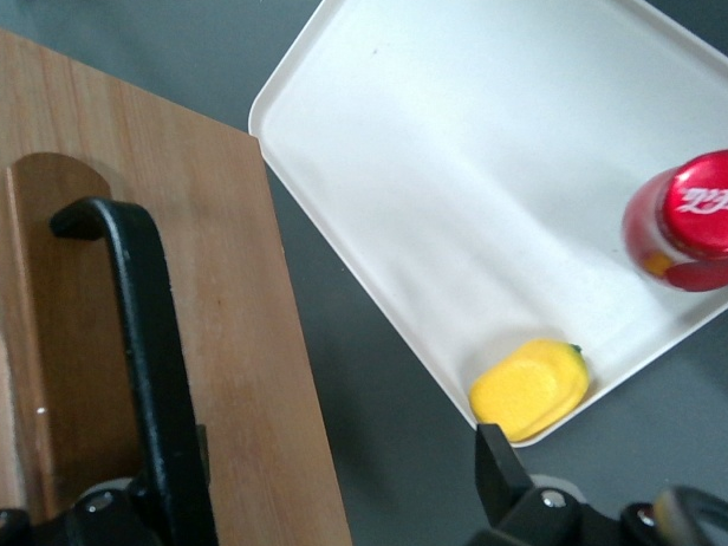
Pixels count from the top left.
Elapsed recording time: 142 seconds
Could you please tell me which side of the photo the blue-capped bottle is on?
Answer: Right side, but its cap is red.
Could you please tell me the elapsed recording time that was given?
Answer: 142 seconds
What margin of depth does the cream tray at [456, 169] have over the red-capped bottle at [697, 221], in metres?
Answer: 0.162 m
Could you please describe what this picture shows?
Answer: A white tray on a dark grey surface holds a bottle with a red cap and a yellow fruit-like object, with a wooden panel with a black handle-like bar to the left and black gripper parts along the bottom edge.
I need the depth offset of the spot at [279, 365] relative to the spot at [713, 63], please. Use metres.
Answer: -0.072 m
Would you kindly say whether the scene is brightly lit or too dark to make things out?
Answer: Well lit; objects are clearly visible.
